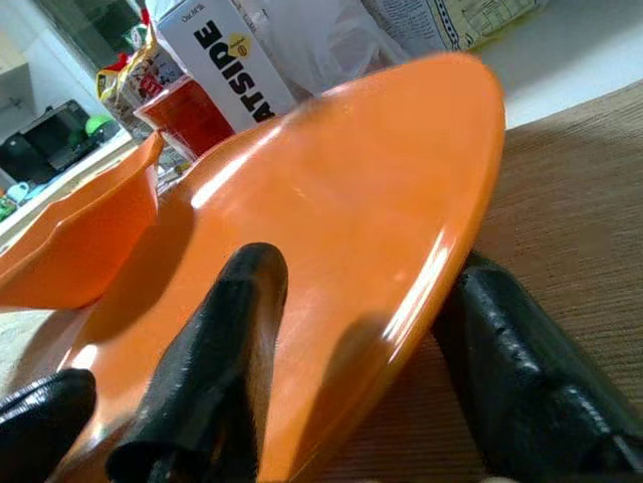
Can you tell how much farther the camera is from the surface at (348, 290) than from the surface at (419, 422)? In cm, please. Roughly is fine.
The gap is 4 centimeters.
Is the separation between the surface at (307, 342) and the camera under 20 centimeters?
yes
The surface at (199, 325) closer than 14 centimeters to the lens?
yes
Is it more than 10 centimeters from the camera to the surface at (53, 244)?
yes
Estimate the true distance between the surface at (195, 138) and the surface at (53, 244). In cm, please. Roughly is fine.
I'd say 14 centimeters.
How far is the surface at (419, 422) to the surface at (147, 69)? In cm, please. Roughly is fine.
Around 42 centimeters, point to point.
is the surface at (195, 138) further away than 20 centimeters from cam
yes
Judging from the image, how far is the surface at (199, 325) from the surface at (307, 342)? In cm, please. Roughly is fine.
Approximately 5 centimeters.
